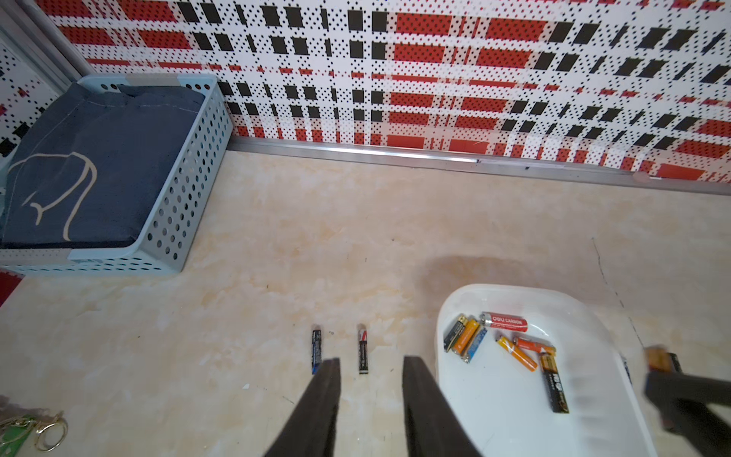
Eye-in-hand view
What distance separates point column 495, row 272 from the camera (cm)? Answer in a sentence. Along the camera's viewing axis, point column 495, row 272 is 34.5 cm out.
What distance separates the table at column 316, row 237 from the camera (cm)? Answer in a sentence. Along the camera's viewing axis, the table at column 316, row 237 is 36.7 cm out.
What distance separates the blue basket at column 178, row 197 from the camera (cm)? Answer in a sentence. Along the camera's viewing axis, the blue basket at column 178, row 197 is 32.4 cm out.
